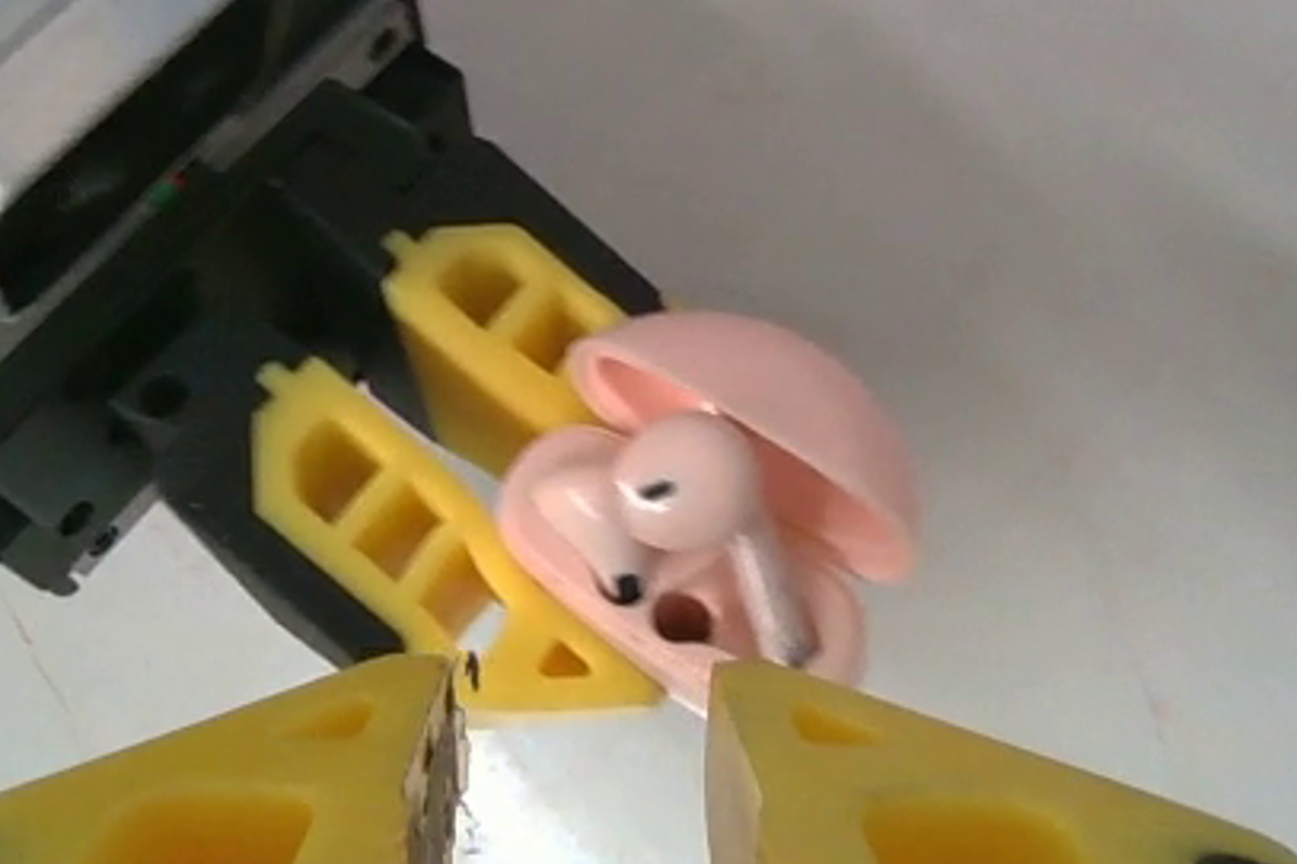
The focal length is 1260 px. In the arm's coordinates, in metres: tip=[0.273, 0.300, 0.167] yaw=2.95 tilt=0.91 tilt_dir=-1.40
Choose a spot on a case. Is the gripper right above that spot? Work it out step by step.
Case: pixel (779, 428)
Going straight down, the gripper lands at: (937, 735)
Error right in the image ≈ 0.004 m
Error up in the image ≈ 0.032 m
Image right, in the arm's axes = (cos(yaw), sin(yaw)) = (cos(2.95), sin(2.95)) = (-0.982, 0.190)
Image up, in the arm's axes = (-sin(yaw), cos(yaw)) = (-0.190, -0.982)
Move = error right * image right + error up * image up = 0.004 * (-0.982, 0.190) + 0.032 * (-0.190, -0.982) = (-0.010, -0.031) m
New position = tip + move = (0.273, 0.300) + (-0.010, -0.031) = (0.263, 0.269) m
Length of the move = sqrt((-0.010)^2 + (-0.031)^2) = 0.033 m
Lined up (within 0.02 m)? 0.033 >= 0.02, so no
